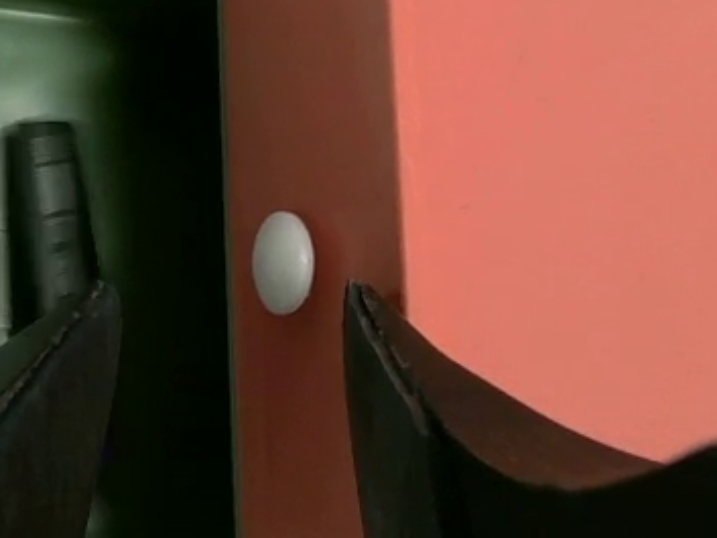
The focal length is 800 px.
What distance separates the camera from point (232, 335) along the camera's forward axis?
0.20 meters

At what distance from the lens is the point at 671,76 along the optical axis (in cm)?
19.2

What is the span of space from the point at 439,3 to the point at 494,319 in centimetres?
6.1

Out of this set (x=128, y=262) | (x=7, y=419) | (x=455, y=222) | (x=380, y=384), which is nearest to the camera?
(x=7, y=419)

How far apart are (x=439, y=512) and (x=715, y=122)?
16.0 cm

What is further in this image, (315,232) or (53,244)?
(53,244)

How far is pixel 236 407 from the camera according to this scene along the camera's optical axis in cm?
19.5

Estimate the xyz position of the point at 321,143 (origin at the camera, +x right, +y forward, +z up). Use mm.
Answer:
(-8, 162, 26)

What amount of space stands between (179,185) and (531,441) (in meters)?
0.19

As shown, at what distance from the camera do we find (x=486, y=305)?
6.09 inches

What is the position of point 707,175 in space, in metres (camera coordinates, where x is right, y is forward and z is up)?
(0.082, 0.197, 0.022)

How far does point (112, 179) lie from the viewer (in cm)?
23.8

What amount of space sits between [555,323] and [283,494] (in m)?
0.07

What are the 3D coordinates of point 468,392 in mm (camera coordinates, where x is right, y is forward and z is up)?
(13, 97, -14)

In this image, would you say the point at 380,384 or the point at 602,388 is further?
the point at 602,388

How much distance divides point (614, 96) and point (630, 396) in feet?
0.21

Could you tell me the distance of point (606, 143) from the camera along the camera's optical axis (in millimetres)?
177

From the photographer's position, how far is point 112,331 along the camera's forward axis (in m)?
0.14

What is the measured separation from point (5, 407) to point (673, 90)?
0.17 metres

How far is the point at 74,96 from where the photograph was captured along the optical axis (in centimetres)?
23.4

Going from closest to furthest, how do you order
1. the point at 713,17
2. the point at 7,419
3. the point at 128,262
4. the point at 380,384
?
the point at 7,419 < the point at 380,384 < the point at 713,17 < the point at 128,262

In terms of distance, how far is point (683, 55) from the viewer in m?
0.20
